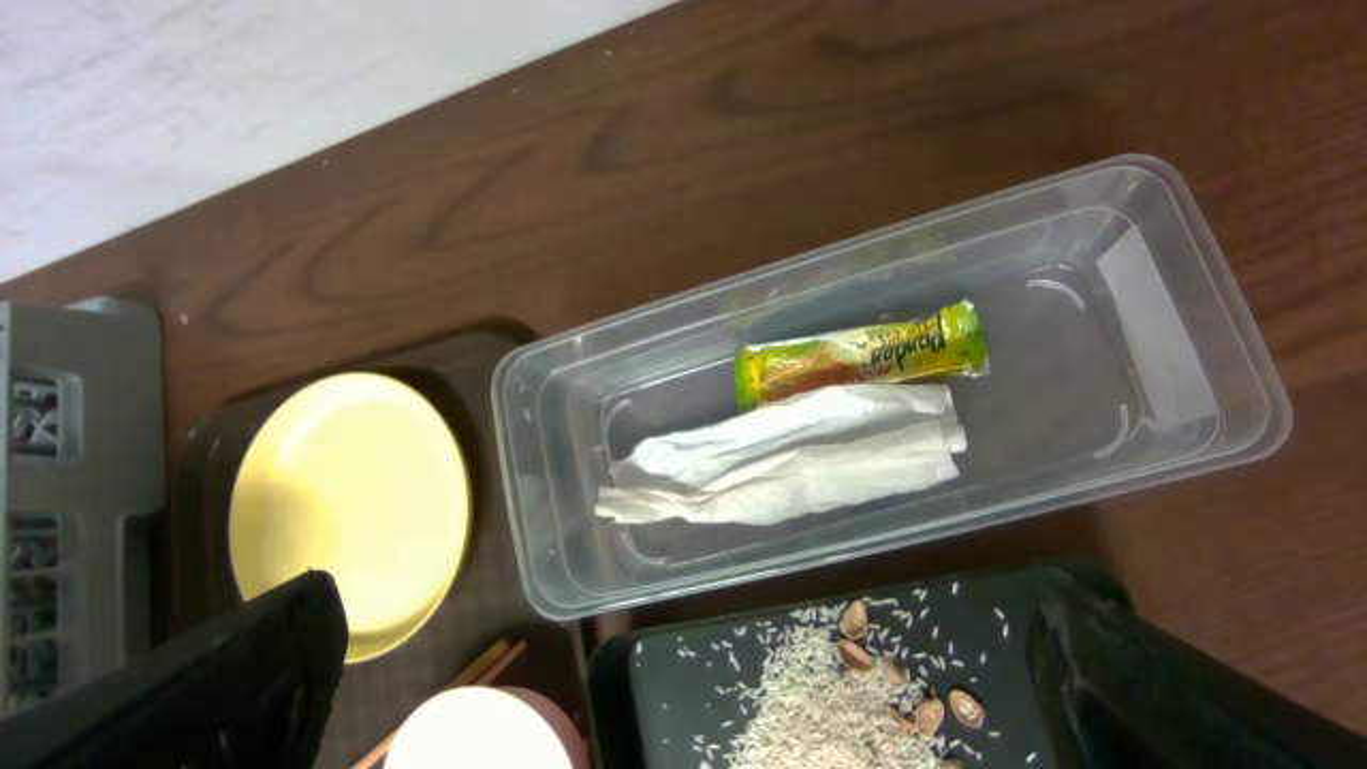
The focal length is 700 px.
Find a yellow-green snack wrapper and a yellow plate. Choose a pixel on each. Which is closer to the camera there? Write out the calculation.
Yellow-green snack wrapper: at (932, 344), depth ~ 36.2 cm
Yellow plate: at (353, 488), depth ~ 47.2 cm
Compare the depths: 36.2 < 47.2
Answer: yellow-green snack wrapper
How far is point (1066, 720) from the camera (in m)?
0.086
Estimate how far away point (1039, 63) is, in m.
0.397
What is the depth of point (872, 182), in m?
0.412
